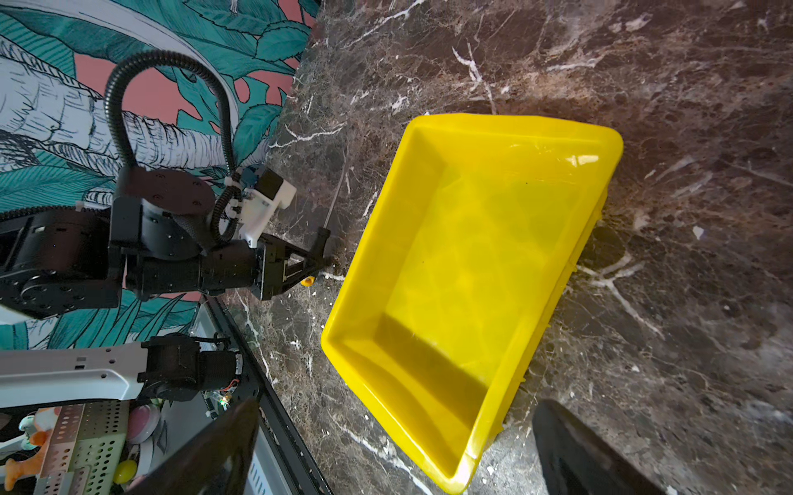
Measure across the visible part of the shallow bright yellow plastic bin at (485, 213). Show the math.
Real size ~ 24.8 cm
Edges: (394, 440), (526, 116)
Apparent size = sqrt((526 - 394)**2 + (440 - 116)**2) = 350 px
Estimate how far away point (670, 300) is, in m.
0.190
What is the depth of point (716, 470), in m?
0.163
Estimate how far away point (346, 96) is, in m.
0.499
